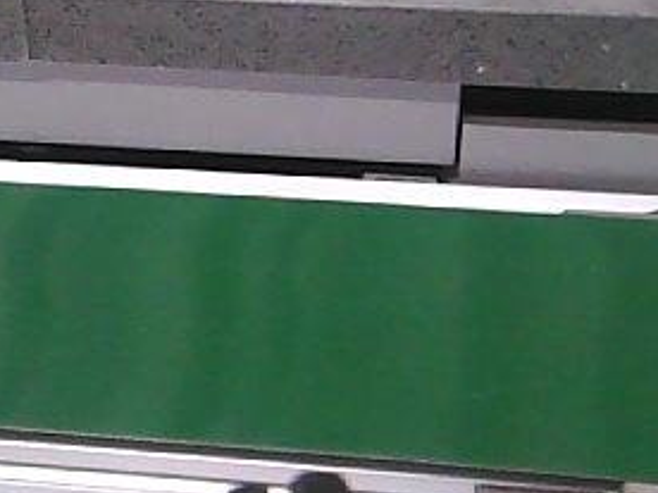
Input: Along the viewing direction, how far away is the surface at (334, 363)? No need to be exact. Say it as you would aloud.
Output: Thirty-three centimetres.
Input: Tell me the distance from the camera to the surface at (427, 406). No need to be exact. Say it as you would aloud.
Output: Thirty-two centimetres.
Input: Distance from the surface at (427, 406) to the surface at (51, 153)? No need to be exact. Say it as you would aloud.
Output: Thirty-eight centimetres.
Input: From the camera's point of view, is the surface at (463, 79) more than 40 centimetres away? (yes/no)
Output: Yes.
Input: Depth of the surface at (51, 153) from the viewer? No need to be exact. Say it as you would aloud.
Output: Sixty-four centimetres.
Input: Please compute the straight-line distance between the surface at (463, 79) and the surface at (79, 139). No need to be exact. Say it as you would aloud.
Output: Twenty-one centimetres.
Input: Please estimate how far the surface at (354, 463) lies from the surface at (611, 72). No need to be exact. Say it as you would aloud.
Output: Thirty-four centimetres.
